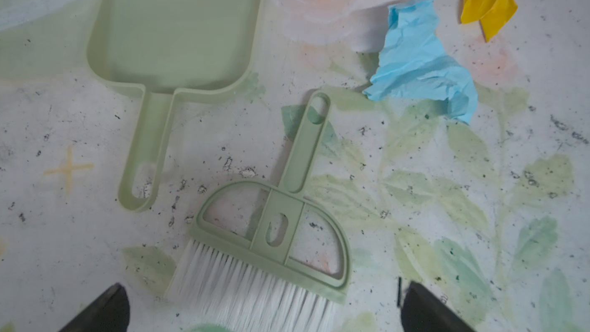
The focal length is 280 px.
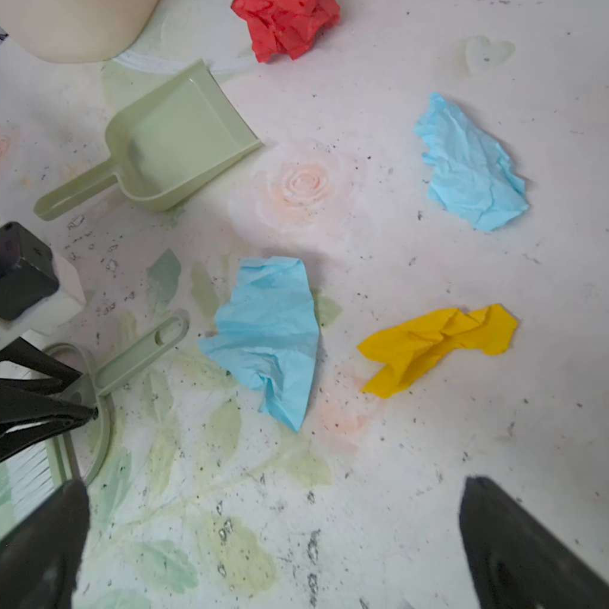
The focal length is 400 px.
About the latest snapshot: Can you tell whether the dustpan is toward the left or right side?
Left.
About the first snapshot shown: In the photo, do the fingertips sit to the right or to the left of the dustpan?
Right.
